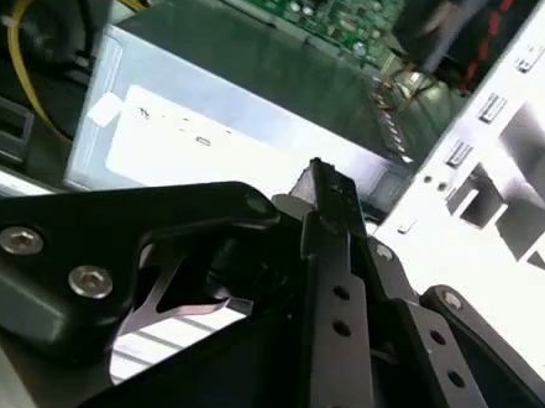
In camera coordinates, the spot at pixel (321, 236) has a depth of 0.115 meters.
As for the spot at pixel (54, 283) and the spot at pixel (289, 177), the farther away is the spot at pixel (289, 177).
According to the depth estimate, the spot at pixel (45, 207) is 0.087 meters from the camera.
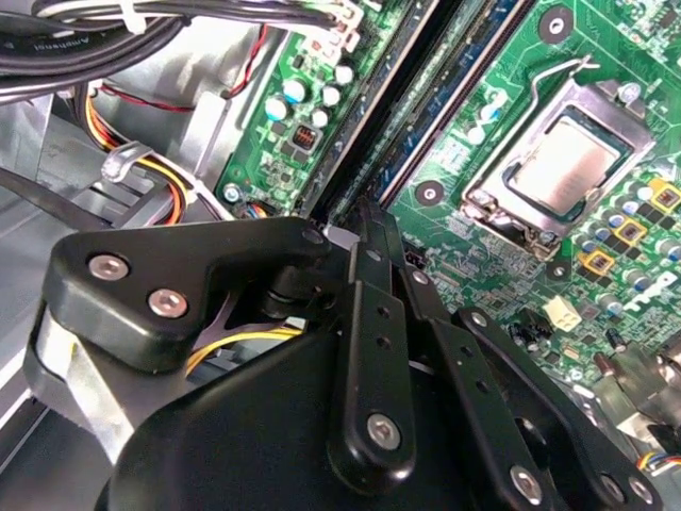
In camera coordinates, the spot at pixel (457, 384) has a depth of 0.084 meters.
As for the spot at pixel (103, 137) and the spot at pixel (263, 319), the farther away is the spot at pixel (103, 137).
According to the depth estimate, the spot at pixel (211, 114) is 0.172 meters from the camera.
